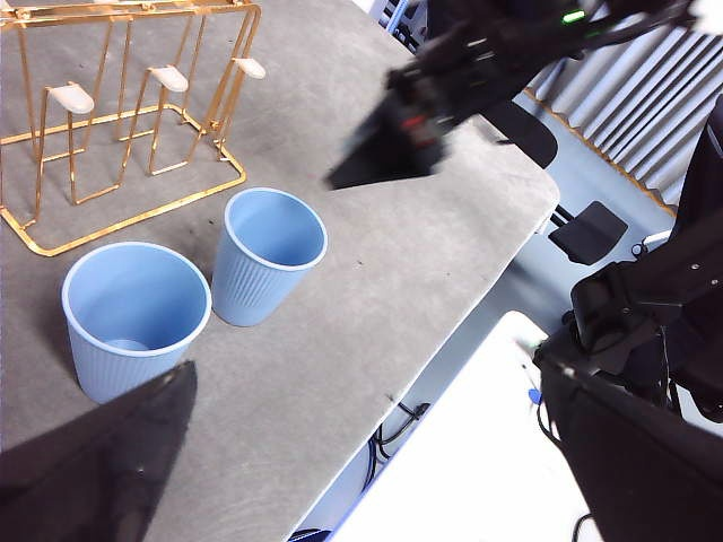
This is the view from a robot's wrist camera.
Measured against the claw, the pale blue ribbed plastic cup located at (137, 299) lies left.
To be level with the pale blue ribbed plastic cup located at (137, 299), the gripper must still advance 0.22 m.
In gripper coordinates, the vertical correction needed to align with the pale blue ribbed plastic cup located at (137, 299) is 0.08 m down.
